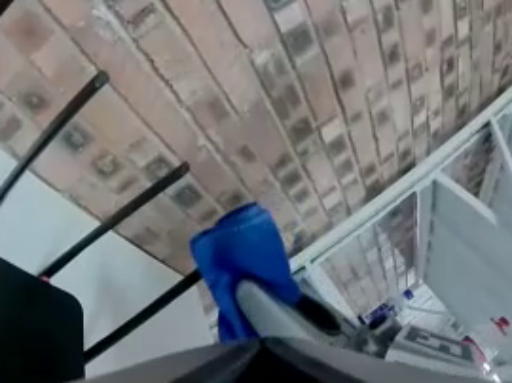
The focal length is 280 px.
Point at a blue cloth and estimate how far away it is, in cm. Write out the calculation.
Pixel: (245, 247)
Edge pixels: (206, 285), (287, 258)
Size in the image = √((287 - 206)² + (285 - 258)²) = 85 px
Physical size ≈ 7.4 cm
Depth = focal length × physical size / size in the image = 280 × 7.4 / 85 = 24.4 cm
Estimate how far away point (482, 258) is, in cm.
74.8
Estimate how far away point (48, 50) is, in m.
0.302
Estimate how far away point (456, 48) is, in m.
0.600
